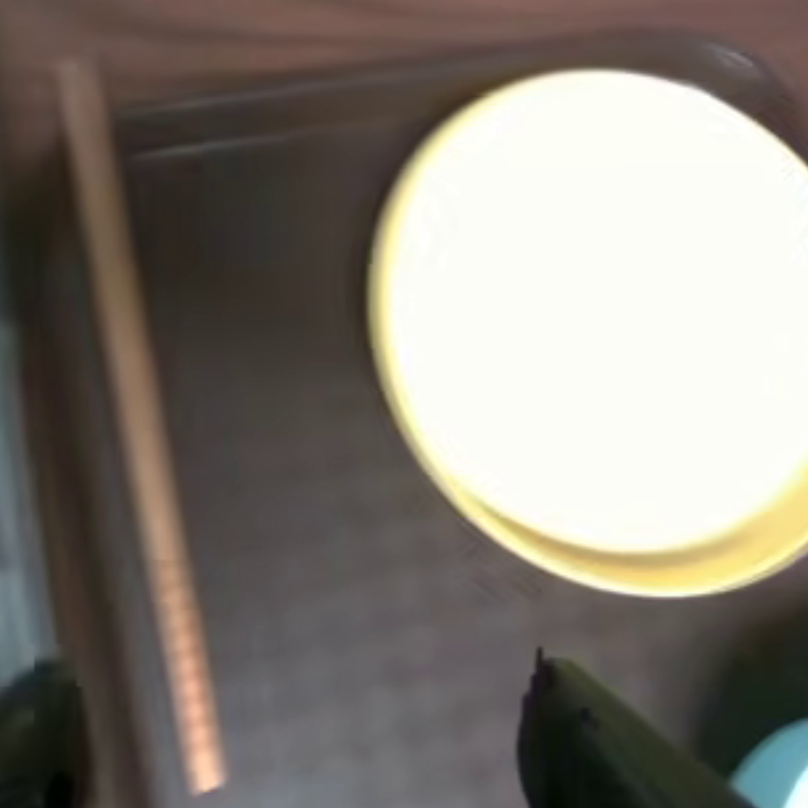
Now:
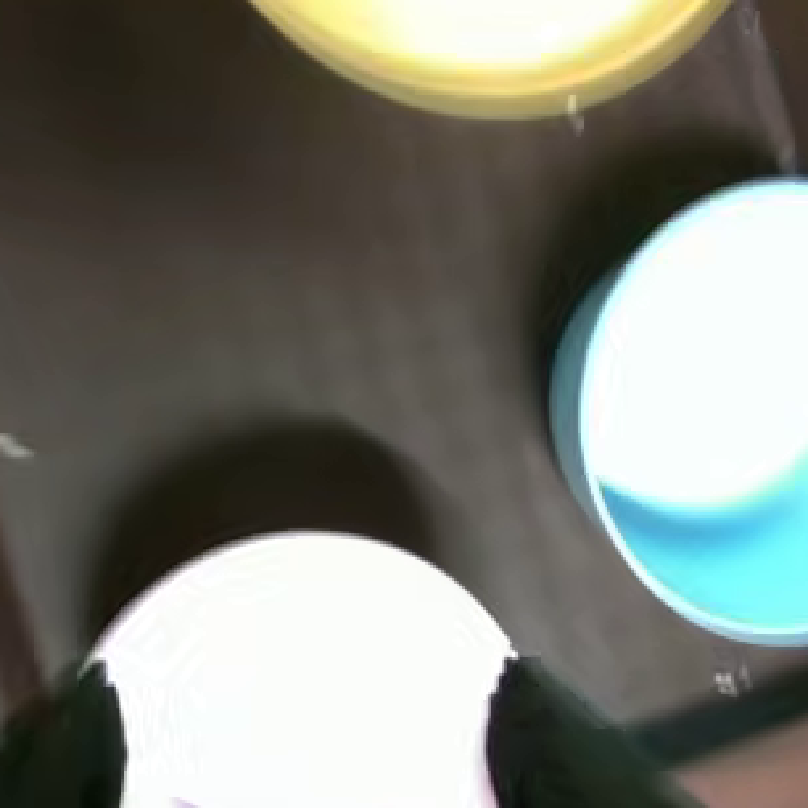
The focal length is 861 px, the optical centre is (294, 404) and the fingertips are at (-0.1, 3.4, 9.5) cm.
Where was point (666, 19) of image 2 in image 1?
[798, 521]
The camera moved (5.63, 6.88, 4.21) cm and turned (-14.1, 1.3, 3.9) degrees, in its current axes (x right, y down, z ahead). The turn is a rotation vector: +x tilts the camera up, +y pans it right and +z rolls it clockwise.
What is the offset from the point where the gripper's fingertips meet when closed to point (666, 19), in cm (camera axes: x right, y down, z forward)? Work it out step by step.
In image 1: (798, 521)
Lens distortion: small
Corrected for the turn = (798, 521) rotated by (14.1, -1.3, -3.9) degrees = (772, 274)
Shift in y = 274 − 19 = 255 px
Pixels from centre = 274 − 404 = -130 px
Depth = (focal length × move down − pixels from centre × move ahead) ÷ shift = (861 × 6.88 − (-130) × 4.21) ÷ 255 = (5923.68 − (-547.3)) ÷ 255 = 6470.98 ÷ 255 = 25.4 cm
Right of the camera ≈ 11.1 cm
Down from the camera ≈ -11.5 cm
Offset = (right, down, depth) − fingertips = (11.1, -11.5, 25.4) − (-0.1, 3.4, 9.5) = (11.2, -14.9, 15.9) cm
If I closed now, would that point be between the fingertips? no
